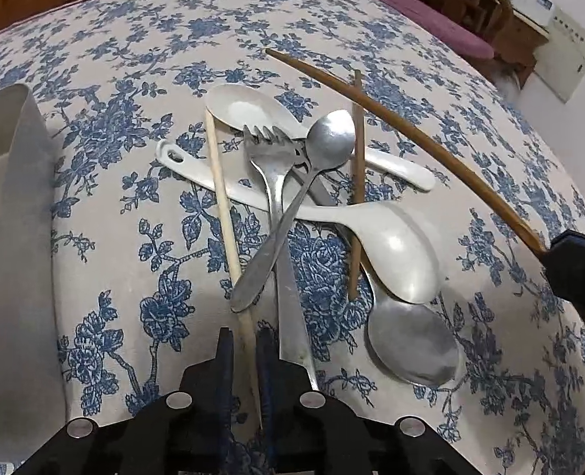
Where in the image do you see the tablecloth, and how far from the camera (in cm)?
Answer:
(403, 59), 32.3 cm
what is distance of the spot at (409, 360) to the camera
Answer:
13.6 cm
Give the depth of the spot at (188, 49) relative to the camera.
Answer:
26.0 cm
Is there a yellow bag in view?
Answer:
no
